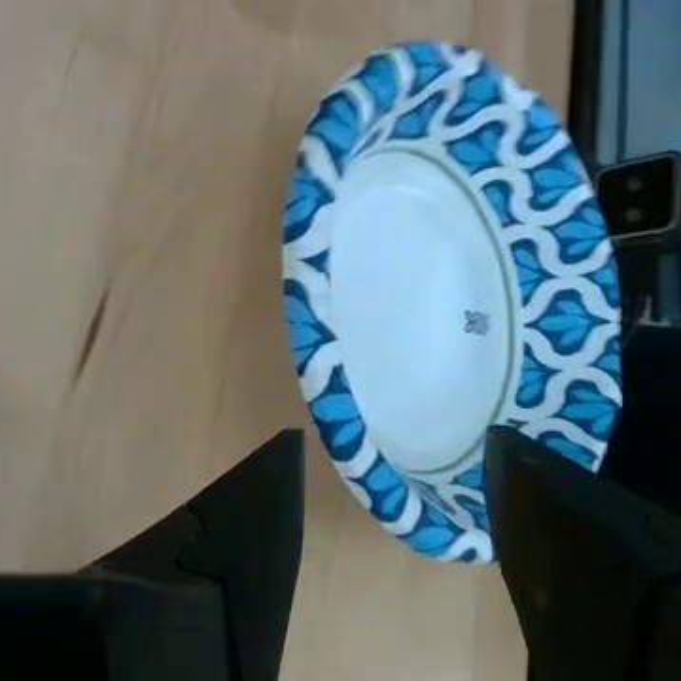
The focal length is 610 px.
The left-right offset of the single blue-and-white patterned bowl seen at x=443, y=350 with respect to the end effector is 41 mm right.
Counting only the direction the gripper points, the single blue-and-white patterned bowl seen at x=443, y=350 is ahead of the jaw tips by 155 mm.
